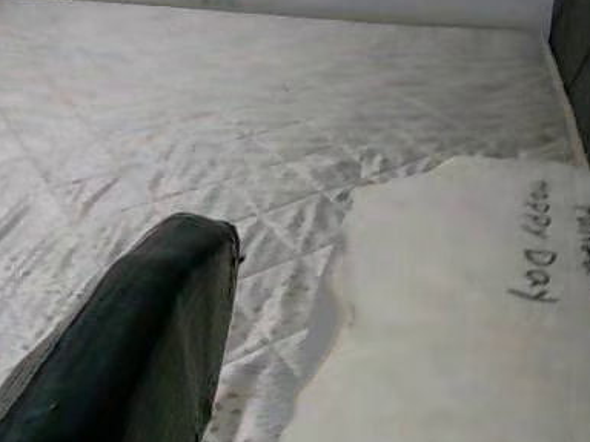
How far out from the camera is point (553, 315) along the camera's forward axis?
0.38m

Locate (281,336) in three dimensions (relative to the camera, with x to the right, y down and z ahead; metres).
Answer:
(-0.011, 0.112, 0.612)

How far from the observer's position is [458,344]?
0.38 metres

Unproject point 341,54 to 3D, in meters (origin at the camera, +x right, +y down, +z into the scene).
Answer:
(0.088, -0.309, 1.147)

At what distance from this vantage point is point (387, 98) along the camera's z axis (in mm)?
997

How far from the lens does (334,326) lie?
0.46 meters

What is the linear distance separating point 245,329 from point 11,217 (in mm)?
347

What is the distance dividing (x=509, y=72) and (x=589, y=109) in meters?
0.24

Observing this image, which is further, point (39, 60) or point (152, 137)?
point (39, 60)

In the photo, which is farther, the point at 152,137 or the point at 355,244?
the point at 152,137

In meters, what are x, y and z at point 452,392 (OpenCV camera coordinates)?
(0.091, 0.099, 0.354)

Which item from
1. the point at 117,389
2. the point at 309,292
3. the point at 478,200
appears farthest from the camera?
the point at 309,292

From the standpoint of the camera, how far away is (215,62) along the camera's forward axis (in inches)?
44.75

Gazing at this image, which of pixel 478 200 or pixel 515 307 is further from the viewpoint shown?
pixel 478 200

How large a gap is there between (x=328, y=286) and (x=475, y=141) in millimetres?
462

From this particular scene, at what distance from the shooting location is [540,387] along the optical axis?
340 mm

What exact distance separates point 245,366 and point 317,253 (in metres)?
0.17

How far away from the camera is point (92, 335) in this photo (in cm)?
6.8

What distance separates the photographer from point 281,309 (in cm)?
63.9

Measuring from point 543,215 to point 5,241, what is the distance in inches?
23.12

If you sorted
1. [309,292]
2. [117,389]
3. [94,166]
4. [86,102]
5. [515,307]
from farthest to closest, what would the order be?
1. [86,102]
2. [94,166]
3. [309,292]
4. [515,307]
5. [117,389]

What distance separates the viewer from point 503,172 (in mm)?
537

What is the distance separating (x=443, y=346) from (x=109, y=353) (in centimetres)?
34.1
